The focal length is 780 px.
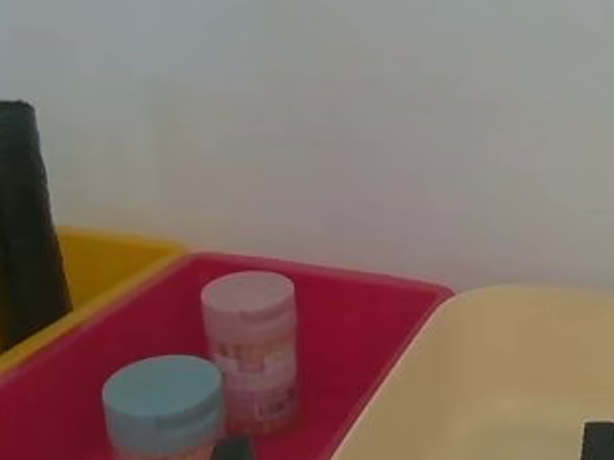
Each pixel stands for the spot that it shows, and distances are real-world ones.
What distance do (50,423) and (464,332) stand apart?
8.50 inches

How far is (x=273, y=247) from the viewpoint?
0.551 meters

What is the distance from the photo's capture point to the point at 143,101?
0.559 metres

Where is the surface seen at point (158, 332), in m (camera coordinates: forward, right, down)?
(0.465, -0.086, 0.061)

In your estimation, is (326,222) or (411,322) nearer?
(411,322)

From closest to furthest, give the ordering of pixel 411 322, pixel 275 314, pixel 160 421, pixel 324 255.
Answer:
1. pixel 160 421
2. pixel 275 314
3. pixel 411 322
4. pixel 324 255

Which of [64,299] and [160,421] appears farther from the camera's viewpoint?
[64,299]

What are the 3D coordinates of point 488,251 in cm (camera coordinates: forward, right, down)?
(49.0, 11.7, 1.4)

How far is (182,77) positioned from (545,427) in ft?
1.068

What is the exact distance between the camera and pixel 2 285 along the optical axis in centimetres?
46.6

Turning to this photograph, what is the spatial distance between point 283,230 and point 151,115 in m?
0.121

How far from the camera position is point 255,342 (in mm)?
399

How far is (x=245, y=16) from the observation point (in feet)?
1.703

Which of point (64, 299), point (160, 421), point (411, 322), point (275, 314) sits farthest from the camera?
point (64, 299)

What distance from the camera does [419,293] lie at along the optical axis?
1.422ft

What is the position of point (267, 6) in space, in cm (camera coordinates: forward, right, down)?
(51.0, -2.4, -14.1)

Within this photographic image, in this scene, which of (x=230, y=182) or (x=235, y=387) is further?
(x=230, y=182)

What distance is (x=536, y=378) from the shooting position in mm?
422

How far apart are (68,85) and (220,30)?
0.128 m

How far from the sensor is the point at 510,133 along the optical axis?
459 mm

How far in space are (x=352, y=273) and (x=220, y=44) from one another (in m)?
0.180

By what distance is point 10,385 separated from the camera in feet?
1.202

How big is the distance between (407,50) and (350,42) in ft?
0.127
